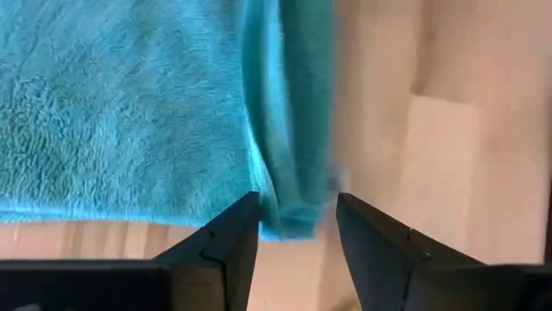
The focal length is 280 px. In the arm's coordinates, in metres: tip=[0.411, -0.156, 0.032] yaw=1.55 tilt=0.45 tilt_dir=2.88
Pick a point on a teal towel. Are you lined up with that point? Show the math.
Teal towel: at (166, 93)
Where the gripper would land: (291, 201)
Error right in the image ≈ -0.062 m
Error up in the image ≈ 0.053 m
Image right, in the arm's axes = (cos(yaw), sin(yaw)) = (cos(1.55), sin(1.55)) = (0.021, 1.000)
Image up, in the arm's axes = (-sin(yaw), cos(yaw)) = (-1.000, 0.021)
Move = error right × image right + error up × image up = -0.062 × (0.021, 1.000) + 0.053 × (-1.000, 0.021) = (-0.054, -0.061) m
Target = tip + move = (0.411, -0.156) + (-0.054, -0.061) = (0.357, -0.217) m
Distance to move = √((-0.054)² + (-0.061)²) = 0.081 m
Lined up (within 0.02 m)? 0.081 ≥ 0.02, so no
